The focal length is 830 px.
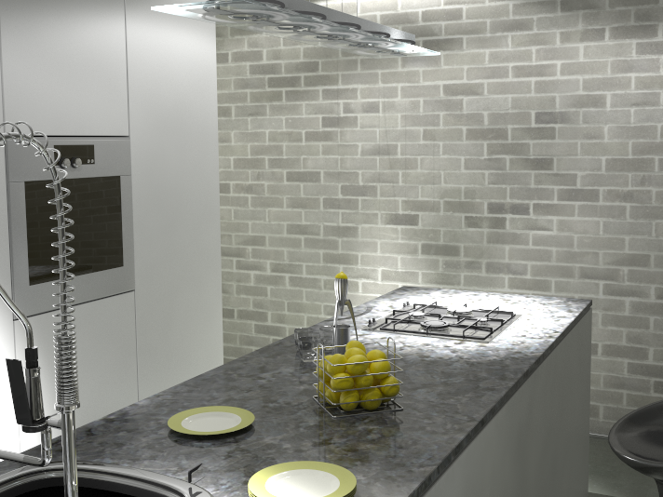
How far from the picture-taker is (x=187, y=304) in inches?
164

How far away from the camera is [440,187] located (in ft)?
16.3

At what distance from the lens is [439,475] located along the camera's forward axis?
1852 millimetres

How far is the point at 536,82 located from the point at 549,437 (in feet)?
7.80

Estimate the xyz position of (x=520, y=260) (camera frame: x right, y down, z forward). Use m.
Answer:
(1.10, 0.07, 4.80)

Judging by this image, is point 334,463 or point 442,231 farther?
point 442,231

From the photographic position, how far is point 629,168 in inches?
176

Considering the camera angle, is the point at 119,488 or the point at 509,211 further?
the point at 509,211

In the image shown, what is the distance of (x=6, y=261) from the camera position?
312cm

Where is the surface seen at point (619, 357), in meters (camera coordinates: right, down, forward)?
(1.61, 0.61, 4.62)

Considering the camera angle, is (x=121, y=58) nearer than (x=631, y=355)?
Yes

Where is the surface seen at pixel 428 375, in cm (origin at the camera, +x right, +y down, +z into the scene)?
(30, 38, 251)

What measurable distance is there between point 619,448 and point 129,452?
4.46 feet

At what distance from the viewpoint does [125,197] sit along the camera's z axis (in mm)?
3691

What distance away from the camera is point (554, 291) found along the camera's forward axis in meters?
4.73

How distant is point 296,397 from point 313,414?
153 millimetres

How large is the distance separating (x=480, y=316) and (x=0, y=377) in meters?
1.85

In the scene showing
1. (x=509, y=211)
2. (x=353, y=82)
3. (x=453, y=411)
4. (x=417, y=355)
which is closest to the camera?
(x=453, y=411)

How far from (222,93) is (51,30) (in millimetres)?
2358

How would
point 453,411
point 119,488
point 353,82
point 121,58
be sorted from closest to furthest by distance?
point 119,488 < point 453,411 < point 121,58 < point 353,82

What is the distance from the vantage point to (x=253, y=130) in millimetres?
5498

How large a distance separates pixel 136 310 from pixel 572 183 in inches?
97.4

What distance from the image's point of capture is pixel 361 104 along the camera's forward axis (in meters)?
5.13
